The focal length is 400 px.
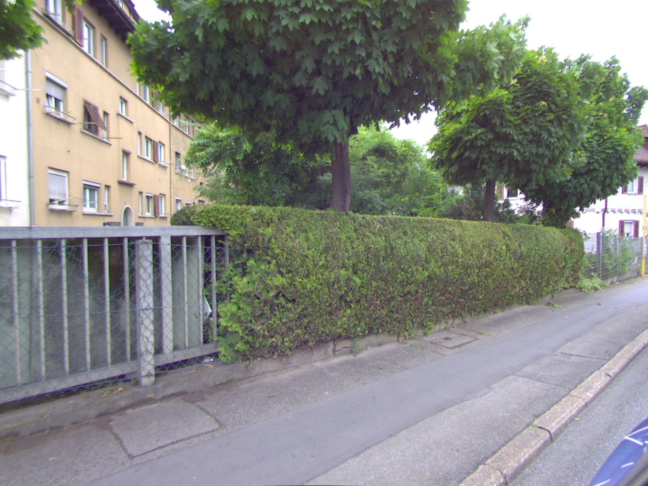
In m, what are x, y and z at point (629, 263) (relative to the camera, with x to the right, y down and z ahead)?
(11.50, 0.72, 15.39)

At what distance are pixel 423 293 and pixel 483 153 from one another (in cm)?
299

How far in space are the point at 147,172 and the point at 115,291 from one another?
66.4 ft

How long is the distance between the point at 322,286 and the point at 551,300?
710 cm

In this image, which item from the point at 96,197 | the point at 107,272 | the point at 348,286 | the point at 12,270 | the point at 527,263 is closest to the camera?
the point at 12,270

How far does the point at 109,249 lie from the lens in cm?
298

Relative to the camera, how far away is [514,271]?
7447 mm

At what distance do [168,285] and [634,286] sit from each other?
14448 millimetres

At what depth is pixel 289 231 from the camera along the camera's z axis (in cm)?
390

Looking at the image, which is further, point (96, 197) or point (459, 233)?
point (96, 197)

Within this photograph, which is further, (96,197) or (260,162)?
(96,197)

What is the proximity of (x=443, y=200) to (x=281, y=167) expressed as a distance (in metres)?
5.29

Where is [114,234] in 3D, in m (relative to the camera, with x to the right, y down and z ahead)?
(-1.57, -0.06, 2.97)

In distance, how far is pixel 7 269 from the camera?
2.66 meters

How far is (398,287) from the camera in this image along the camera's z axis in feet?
16.8

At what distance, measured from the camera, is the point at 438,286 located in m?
5.74

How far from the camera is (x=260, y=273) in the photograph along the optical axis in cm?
367

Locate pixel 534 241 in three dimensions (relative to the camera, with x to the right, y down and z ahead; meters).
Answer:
(4.14, -0.04, 8.01)

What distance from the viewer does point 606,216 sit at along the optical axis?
26.2 metres

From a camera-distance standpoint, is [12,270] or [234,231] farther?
[234,231]

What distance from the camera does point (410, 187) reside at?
41.7 feet

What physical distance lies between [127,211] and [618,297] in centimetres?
1898

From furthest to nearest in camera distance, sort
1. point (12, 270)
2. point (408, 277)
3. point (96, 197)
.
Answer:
1. point (96, 197)
2. point (408, 277)
3. point (12, 270)
